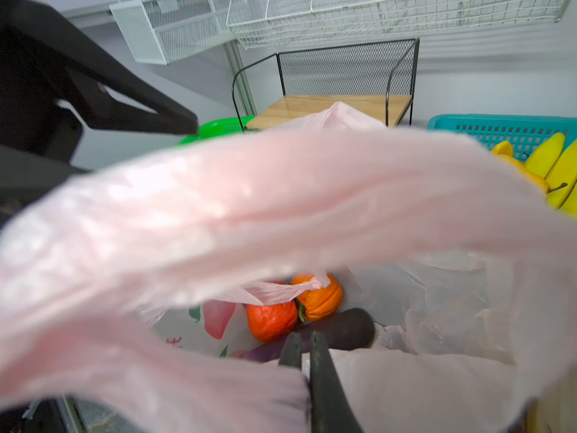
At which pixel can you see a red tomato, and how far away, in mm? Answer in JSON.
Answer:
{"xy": [271, 322], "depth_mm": 311}

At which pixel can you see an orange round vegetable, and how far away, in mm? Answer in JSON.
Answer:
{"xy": [320, 296], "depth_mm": 317}

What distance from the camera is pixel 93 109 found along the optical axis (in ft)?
0.503

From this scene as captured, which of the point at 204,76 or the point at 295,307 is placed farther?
the point at 204,76

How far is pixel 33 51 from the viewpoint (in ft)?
0.405

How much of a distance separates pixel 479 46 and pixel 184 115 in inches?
21.29

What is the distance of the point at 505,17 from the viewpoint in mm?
283

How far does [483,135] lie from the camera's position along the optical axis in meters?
0.442

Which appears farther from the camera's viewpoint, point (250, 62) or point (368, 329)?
point (250, 62)

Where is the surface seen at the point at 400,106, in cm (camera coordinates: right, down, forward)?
(19.1, -17.4, 39.5)

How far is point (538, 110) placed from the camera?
407 mm

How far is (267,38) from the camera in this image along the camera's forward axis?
50.6cm

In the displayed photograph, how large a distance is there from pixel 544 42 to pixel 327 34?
355 millimetres

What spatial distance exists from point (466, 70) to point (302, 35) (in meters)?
0.325

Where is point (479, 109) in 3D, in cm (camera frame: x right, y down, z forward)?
(38.9, -20.4, 46.1)

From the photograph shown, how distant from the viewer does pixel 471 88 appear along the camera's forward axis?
0.452 meters

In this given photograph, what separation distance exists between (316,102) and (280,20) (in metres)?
0.149

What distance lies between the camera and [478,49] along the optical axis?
41.4 centimetres

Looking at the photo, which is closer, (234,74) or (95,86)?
(95,86)
